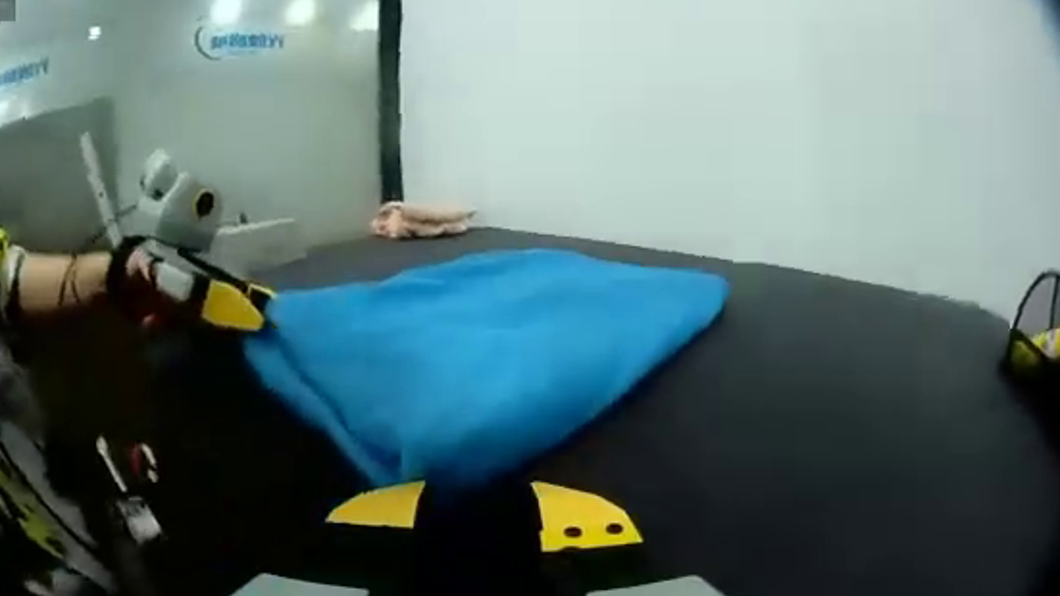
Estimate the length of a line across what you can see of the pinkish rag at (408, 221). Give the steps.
True size ≈ 21.3 cm
Edge pixels: (372, 221), (470, 221)
Apparent size = 470 - 372 = 98 px
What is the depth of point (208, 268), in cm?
30.0
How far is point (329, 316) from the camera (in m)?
0.258
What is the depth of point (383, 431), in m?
0.155
